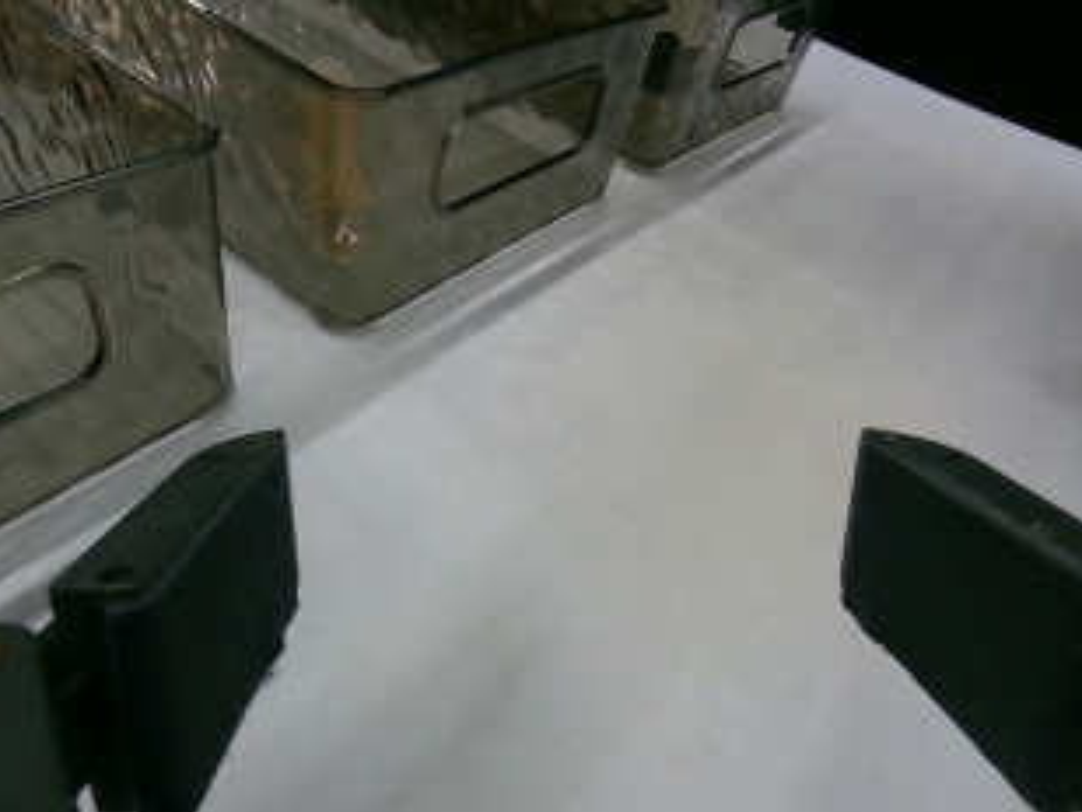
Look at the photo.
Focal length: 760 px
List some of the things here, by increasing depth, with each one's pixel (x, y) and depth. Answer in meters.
1. clear gray plastic bin: [372, 155], 0.193 m
2. clear gray plastic bin: [716, 68], 0.326 m

